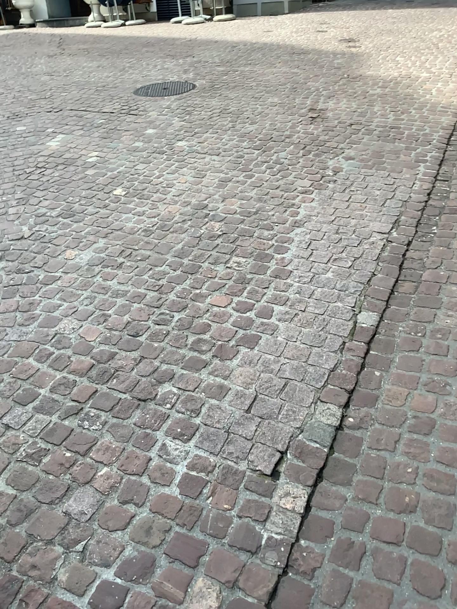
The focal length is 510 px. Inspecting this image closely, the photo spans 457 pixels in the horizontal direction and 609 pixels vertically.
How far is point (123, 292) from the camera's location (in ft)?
8.37

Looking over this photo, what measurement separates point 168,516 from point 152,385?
22.5 inches

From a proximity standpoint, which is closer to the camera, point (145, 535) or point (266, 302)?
point (145, 535)

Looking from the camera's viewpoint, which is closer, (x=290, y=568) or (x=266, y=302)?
(x=290, y=568)

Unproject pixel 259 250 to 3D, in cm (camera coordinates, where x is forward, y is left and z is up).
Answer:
(280, -18, 27)

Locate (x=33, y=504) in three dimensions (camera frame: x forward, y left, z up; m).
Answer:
(1.60, 0.61, -0.65)

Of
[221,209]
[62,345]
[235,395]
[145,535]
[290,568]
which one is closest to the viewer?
[290,568]

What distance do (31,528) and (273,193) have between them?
98.0 inches

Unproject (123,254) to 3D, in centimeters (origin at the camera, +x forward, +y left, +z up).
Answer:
(286, 59, 24)

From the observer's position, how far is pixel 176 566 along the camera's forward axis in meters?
1.40

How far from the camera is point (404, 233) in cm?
283

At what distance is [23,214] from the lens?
11.2 feet

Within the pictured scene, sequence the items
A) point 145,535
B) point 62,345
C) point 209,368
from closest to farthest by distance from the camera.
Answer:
point 145,535 < point 209,368 < point 62,345

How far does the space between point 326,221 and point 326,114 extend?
2.20 m

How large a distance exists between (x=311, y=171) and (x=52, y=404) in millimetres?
2502

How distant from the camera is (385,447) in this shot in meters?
1.67

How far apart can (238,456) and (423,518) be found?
589 mm

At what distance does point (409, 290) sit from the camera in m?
2.39

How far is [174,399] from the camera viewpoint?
6.31ft

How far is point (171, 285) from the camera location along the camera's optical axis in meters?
2.58

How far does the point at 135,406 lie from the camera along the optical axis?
1.91m

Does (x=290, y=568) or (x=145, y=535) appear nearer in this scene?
(x=290, y=568)

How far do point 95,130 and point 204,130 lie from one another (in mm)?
1122
